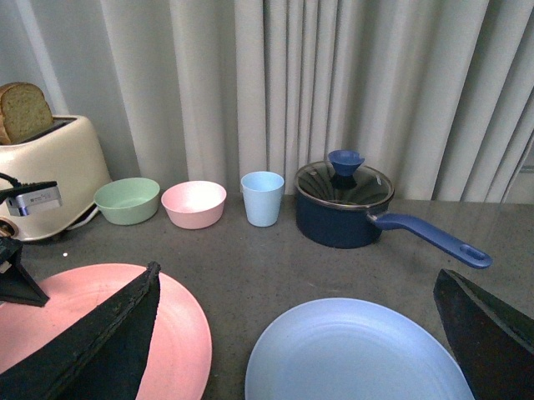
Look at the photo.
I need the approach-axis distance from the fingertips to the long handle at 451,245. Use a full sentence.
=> Depth-wise, along the approach, the long handle at 451,245 lies in front of the fingers by 10 inches.
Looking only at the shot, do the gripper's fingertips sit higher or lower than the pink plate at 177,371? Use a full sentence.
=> In the shot, the gripper's fingertips appear higher than the pink plate at 177,371.
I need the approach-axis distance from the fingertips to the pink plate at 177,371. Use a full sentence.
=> Depth-wise, along the approach, the pink plate at 177,371 lies in front of the fingers by 5 inches.
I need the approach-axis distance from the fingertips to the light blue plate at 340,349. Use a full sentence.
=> Depth-wise, along the approach, the light blue plate at 340,349 lies in front of the fingers by 7 inches.
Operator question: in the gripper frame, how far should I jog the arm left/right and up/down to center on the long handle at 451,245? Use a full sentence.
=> The sideways and vertical offset from the gripper's axis to the long handle at 451,245 is 9 inches to the right and 7 inches down.
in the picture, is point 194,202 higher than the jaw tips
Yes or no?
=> Yes.
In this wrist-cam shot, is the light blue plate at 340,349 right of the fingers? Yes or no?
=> yes
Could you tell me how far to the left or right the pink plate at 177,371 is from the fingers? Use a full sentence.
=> Centering the tool tip on the pink plate at 177,371 calls for a sideways translation of 4 inches to the left.
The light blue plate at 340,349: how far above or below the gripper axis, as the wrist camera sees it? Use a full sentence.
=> According to the wrist camera, the light blue plate at 340,349 sits relative to the claw's center line at 11 inches down.
